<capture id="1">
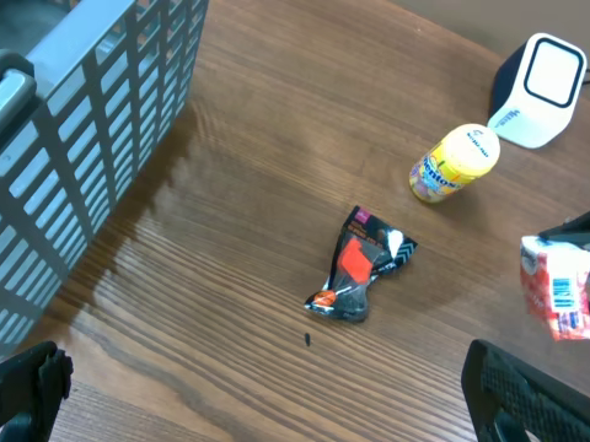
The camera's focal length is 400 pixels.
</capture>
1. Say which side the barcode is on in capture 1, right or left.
right
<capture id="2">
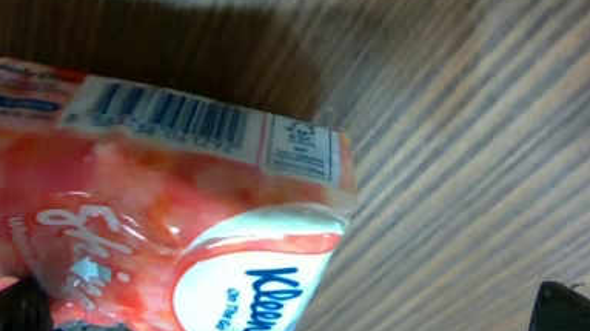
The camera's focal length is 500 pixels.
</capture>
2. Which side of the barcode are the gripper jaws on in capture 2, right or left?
right
